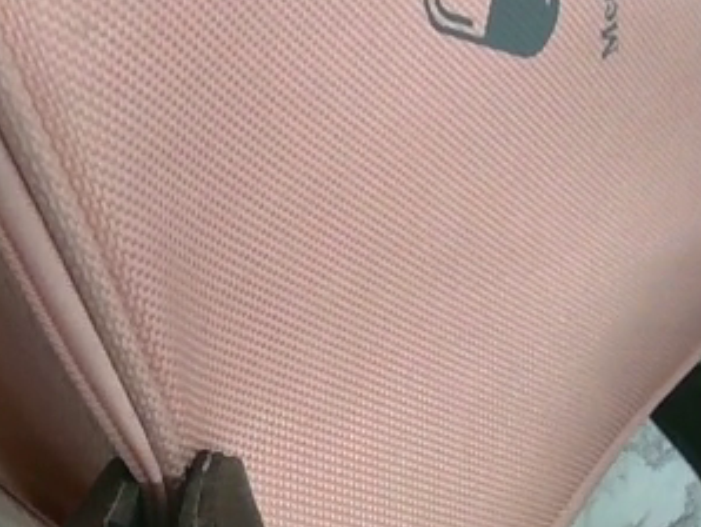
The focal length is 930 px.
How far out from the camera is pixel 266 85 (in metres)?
0.142

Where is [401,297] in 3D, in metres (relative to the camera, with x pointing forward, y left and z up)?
(0.166, -0.008, -0.006)

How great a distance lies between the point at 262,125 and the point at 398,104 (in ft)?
0.102

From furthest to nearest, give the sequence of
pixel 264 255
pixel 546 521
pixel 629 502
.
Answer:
pixel 629 502 > pixel 546 521 > pixel 264 255

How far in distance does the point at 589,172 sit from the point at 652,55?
0.037m

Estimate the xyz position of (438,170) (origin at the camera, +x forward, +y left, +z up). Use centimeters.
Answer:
(17.2, -1.5, 1.6)

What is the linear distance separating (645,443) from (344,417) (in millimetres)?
397

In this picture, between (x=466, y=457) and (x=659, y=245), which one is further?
(x=659, y=245)

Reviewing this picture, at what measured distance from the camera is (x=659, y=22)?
22.6 cm

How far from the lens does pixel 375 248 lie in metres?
0.160

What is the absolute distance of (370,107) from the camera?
0.158 metres

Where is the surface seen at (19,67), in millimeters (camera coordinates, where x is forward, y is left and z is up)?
(111, 40, 24)

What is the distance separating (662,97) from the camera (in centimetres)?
23.0

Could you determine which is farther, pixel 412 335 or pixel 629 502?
pixel 629 502

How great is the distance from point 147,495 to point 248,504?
0.046 ft

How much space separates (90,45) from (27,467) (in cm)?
7.2

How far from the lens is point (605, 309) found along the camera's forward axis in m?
0.219

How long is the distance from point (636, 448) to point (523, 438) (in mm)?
331

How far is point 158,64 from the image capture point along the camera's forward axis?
127 mm

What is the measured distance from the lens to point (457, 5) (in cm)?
17.3

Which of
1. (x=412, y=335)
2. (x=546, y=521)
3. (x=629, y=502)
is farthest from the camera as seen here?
(x=629, y=502)

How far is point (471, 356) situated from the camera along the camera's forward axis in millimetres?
182
